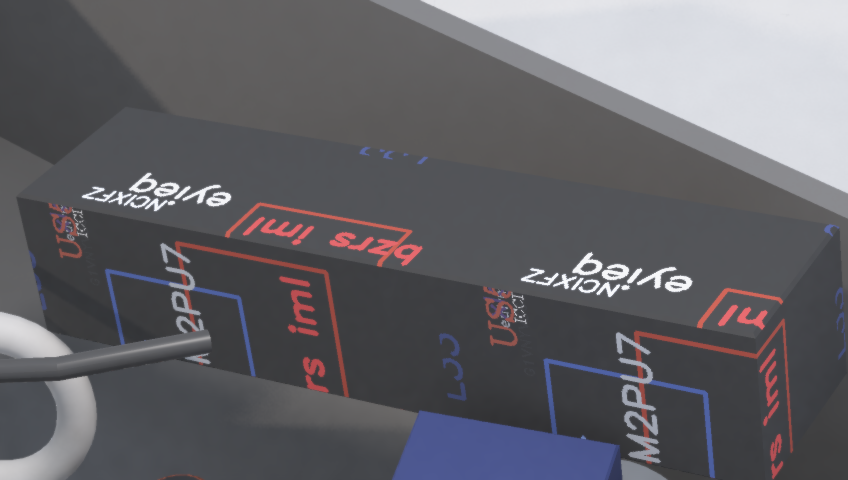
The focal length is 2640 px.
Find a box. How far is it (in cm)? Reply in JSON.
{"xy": [448, 287], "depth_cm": 57.5}
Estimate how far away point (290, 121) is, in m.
0.728
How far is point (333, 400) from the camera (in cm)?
73.7
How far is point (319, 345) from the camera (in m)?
0.604
